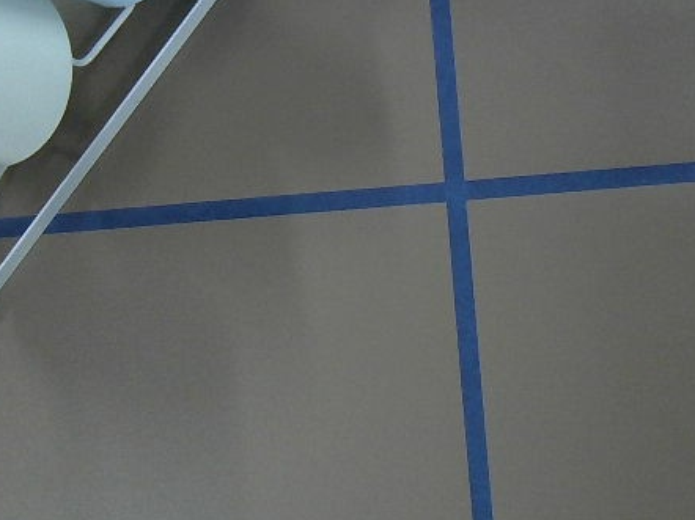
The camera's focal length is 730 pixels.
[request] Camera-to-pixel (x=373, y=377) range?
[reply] The depth is 36.6 cm.
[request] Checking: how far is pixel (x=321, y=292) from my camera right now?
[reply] The depth is 36.8 cm.
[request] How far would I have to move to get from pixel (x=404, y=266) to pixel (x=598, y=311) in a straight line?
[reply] Best guess: 9.8 cm.
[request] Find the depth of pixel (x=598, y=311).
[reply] Approximately 35.7 cm.
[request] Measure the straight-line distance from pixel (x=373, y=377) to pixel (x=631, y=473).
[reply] Close to 13.4 cm.
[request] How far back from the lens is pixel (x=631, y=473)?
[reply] Pixel (x=631, y=473) sits about 35.7 cm away.
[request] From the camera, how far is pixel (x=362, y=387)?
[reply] Somewhere near 36.7 cm.
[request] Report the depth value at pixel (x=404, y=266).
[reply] Pixel (x=404, y=266) sits about 36.4 cm away.
